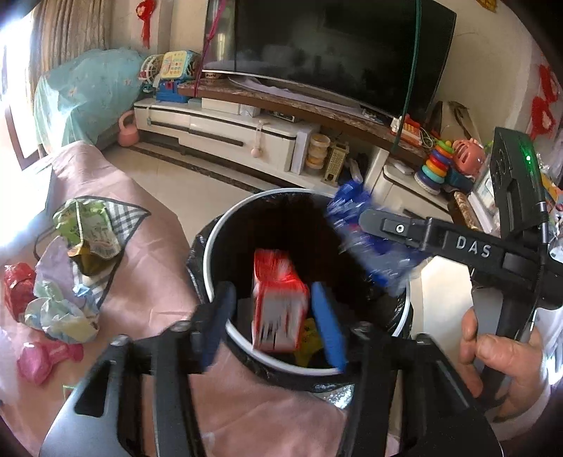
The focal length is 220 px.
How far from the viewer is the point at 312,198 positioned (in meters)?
0.259

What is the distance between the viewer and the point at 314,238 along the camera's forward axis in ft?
0.941

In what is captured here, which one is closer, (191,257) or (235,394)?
(235,394)

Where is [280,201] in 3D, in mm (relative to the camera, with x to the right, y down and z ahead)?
(11, -35, 254)

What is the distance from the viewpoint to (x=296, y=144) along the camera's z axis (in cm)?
91.0

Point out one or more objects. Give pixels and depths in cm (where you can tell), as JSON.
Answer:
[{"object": "green packet", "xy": [88, 229], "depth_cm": 17.0}, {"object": "red milk carton", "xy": [278, 299]}, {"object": "red wrapper", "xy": [18, 285]}, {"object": "TV cabinet", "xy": [229, 130], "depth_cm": 96.9}, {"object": "pink table cloth", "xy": [148, 288], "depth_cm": 16.5}]

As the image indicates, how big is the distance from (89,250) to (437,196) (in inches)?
43.32

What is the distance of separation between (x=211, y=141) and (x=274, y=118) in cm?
35.3

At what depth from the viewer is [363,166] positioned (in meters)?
1.040

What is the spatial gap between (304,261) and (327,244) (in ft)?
0.138

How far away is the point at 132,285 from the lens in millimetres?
166

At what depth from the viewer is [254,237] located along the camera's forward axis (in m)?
0.249

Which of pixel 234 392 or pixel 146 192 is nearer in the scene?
pixel 234 392

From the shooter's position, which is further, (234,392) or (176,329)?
(234,392)

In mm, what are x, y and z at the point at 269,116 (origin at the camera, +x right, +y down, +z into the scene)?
(-12, -566, 969)

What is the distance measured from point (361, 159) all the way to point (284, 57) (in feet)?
2.233

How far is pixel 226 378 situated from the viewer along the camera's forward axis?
0.423ft

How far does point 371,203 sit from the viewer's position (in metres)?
0.168
